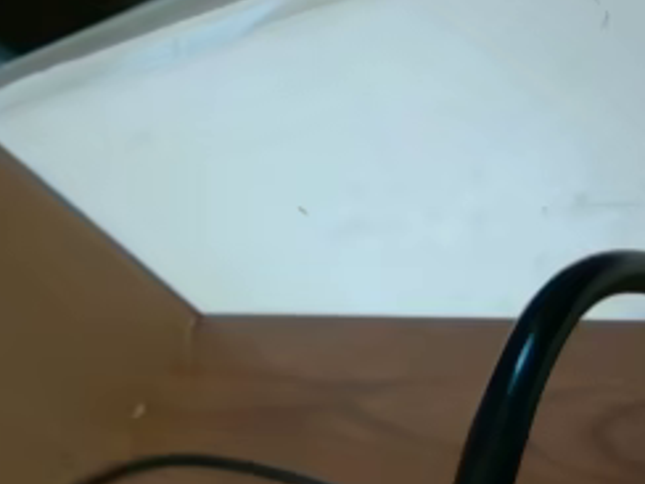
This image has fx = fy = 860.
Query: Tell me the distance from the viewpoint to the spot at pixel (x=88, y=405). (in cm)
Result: 104
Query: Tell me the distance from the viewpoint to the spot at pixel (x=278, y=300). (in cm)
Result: 99
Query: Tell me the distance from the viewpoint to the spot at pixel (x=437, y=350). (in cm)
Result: 82
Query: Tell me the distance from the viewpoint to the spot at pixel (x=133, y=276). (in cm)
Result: 108
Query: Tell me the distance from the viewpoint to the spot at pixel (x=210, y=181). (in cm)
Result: 84
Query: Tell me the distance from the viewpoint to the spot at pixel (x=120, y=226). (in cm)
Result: 103
